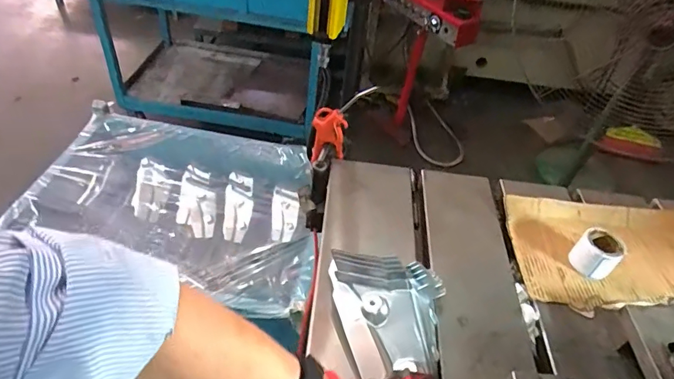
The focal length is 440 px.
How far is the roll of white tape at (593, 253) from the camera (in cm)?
68.7
